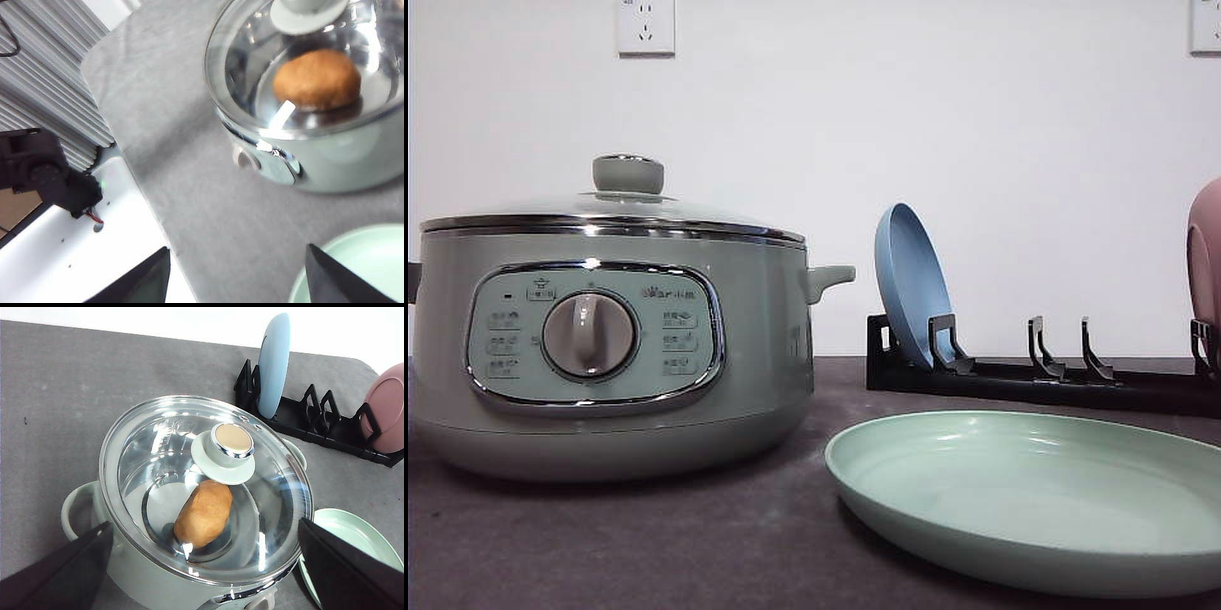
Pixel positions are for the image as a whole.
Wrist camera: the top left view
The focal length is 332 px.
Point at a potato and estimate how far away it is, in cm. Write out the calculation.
Position in the image: (318, 78)
Edge pixels: (274, 80), (360, 80)
Size in pixels = 360 - 274 = 86 px
Real size ≈ 9.0 cm
Distance from the camera = focal length × real size / size in pixels = 332 × 9.0 / 86 = 34.7 cm
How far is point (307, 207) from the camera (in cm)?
39.2
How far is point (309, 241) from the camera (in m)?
0.373
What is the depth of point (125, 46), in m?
0.705
